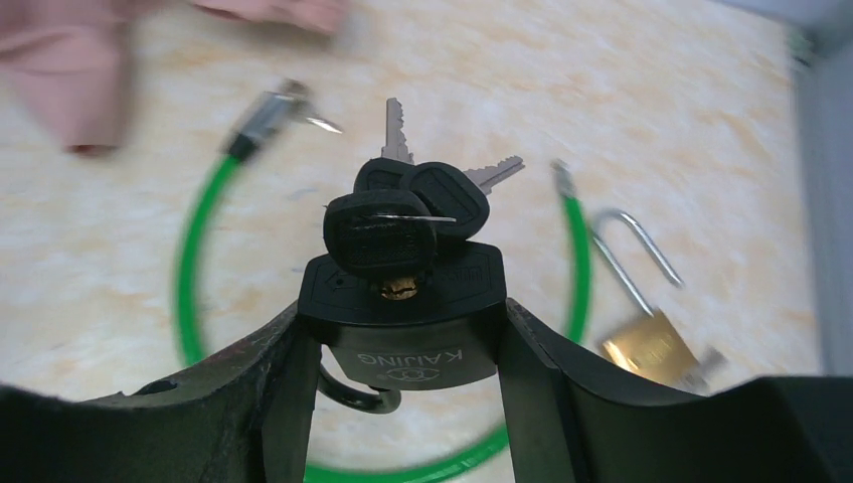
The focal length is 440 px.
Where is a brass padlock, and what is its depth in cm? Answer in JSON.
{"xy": [647, 349], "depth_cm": 30.7}
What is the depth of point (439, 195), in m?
0.121
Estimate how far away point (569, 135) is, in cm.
37.4
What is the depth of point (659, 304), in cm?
33.2
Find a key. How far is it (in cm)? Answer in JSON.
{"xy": [452, 196], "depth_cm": 12.2}
